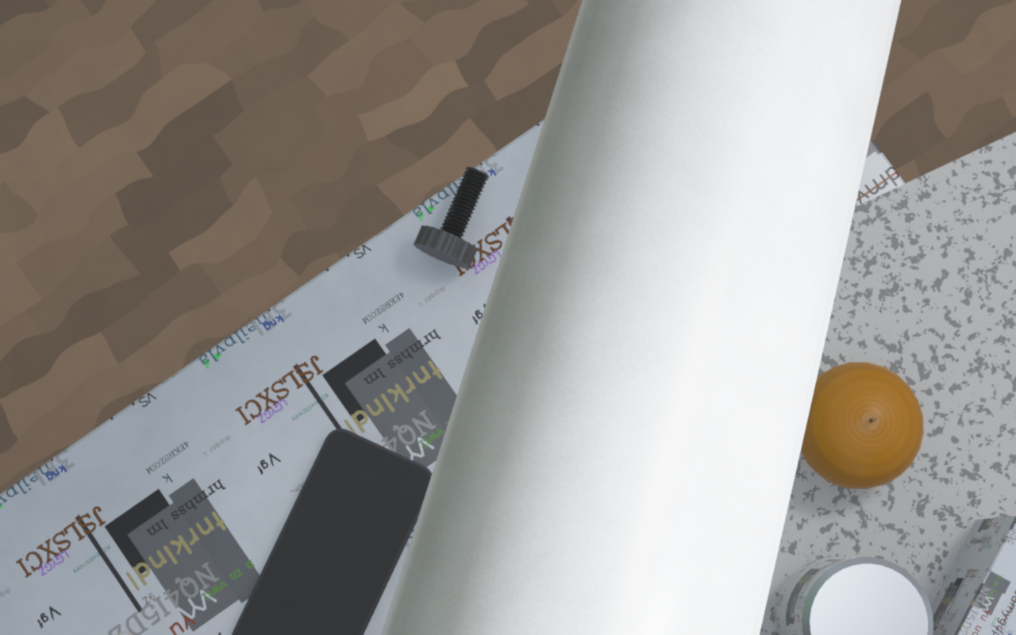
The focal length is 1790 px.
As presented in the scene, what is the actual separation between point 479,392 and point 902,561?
2.492 ft

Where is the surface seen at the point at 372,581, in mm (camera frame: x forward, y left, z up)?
(1104, 83, -163)

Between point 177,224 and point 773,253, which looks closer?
point 773,253

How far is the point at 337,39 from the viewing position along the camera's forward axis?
1.855 metres

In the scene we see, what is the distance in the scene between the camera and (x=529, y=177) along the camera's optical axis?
45.4 centimetres

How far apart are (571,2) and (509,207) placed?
2.503ft

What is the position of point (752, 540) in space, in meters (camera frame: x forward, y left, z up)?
(0.396, -0.054, -0.049)

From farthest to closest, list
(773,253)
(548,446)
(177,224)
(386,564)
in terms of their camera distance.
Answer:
(177,224) → (386,564) → (773,253) → (548,446)

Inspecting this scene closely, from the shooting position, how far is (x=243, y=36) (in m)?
1.855

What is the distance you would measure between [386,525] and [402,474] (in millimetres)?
33

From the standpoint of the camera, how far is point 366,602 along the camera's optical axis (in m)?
1.103

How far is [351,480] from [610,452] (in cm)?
74.1

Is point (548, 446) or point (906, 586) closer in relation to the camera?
point (548, 446)

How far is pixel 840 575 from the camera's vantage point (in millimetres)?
1004

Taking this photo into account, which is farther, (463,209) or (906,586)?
(463,209)

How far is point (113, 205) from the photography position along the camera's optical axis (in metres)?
1.830

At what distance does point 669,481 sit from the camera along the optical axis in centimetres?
38.4

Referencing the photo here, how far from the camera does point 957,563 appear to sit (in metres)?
1.101

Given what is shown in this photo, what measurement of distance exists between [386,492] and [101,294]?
79.2cm

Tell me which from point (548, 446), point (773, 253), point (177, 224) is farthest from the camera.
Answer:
point (177, 224)

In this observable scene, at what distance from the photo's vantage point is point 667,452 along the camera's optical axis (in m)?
0.386

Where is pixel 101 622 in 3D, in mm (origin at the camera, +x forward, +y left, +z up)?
(1108, 251, -189)

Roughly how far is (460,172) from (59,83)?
1.389ft
